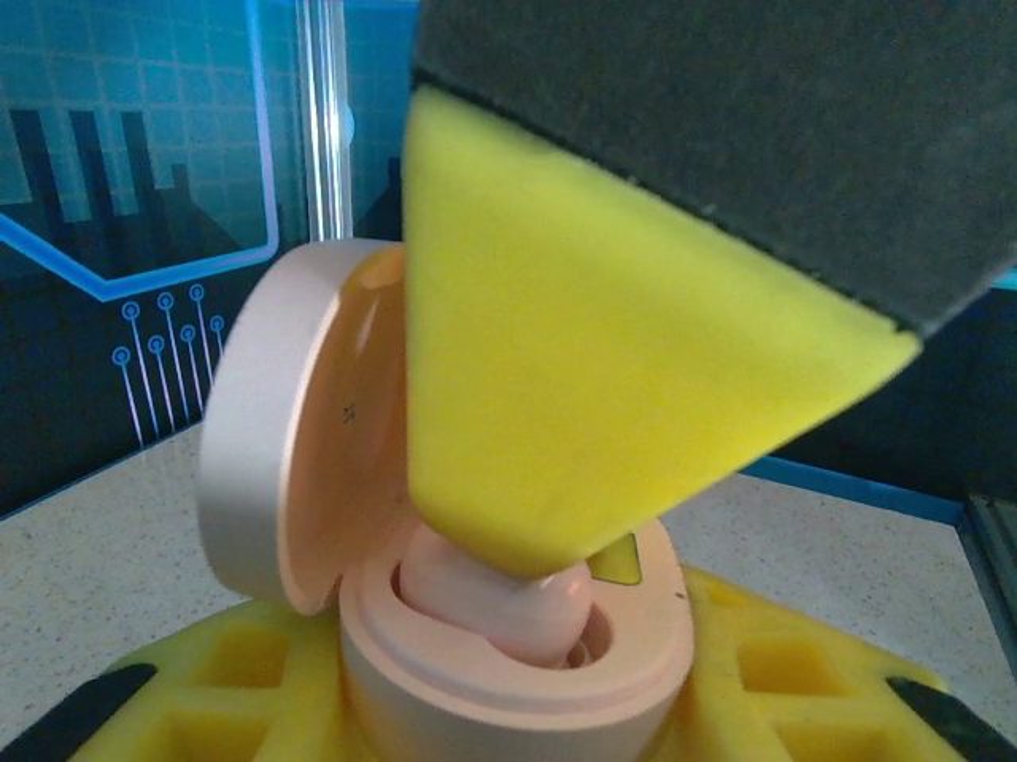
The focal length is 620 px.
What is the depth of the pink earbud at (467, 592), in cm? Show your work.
Real size ≈ 1.9 cm
Edges: (399, 577), (586, 620)
Size in the image = √((586 - 399)² + (620 - 577)²) = 192 px
Distance = focal length · real size / size in the image = 620 · 1.9 / 192 = 6.1 cm
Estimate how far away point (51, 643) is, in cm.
37.5
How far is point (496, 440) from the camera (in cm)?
4.5
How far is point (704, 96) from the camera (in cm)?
3.3
